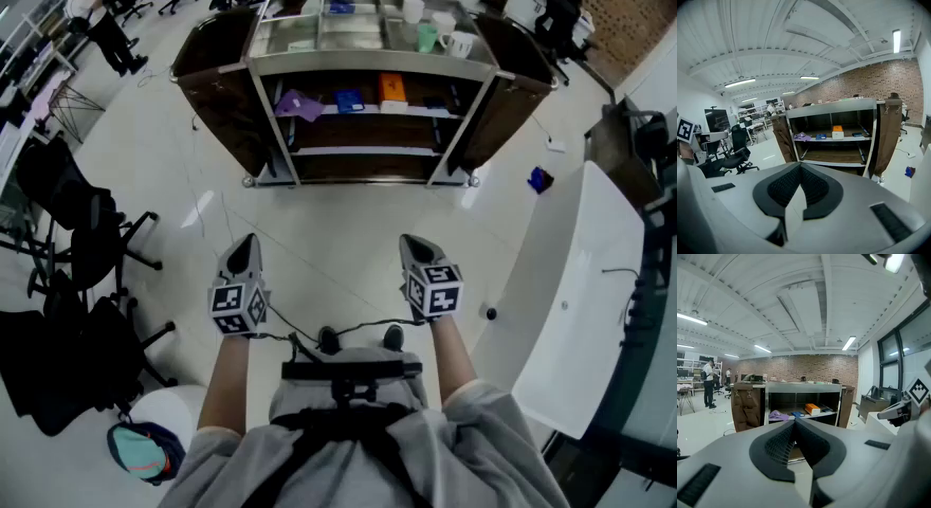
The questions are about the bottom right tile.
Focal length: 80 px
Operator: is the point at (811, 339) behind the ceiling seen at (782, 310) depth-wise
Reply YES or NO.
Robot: YES
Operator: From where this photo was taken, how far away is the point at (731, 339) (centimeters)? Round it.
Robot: about 248 centimeters
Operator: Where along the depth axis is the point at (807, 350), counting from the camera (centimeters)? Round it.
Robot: about 412 centimeters
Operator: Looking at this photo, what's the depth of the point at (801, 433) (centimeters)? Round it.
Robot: about 9 centimeters
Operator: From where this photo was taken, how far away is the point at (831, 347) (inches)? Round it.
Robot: about 146 inches
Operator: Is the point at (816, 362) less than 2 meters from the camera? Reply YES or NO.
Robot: NO
